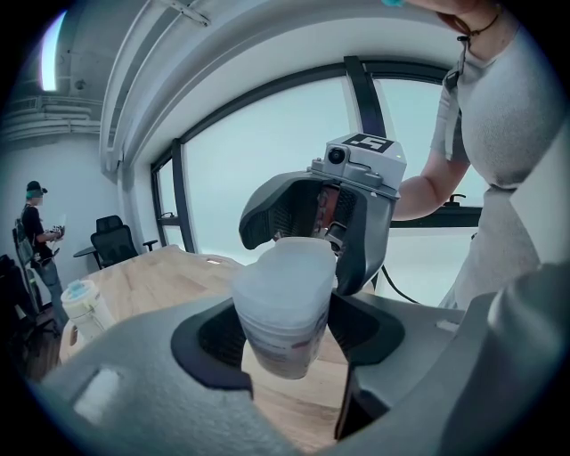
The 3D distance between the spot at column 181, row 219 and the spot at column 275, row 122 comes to 51.0 inches.
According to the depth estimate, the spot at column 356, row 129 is 22.7 inches from the camera.
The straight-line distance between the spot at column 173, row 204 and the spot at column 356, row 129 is 78.7 inches.
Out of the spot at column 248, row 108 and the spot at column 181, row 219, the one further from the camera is the spot at column 181, row 219.
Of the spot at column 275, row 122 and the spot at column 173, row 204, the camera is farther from the spot at column 173, row 204.
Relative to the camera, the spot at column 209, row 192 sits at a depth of 42.4 inches.
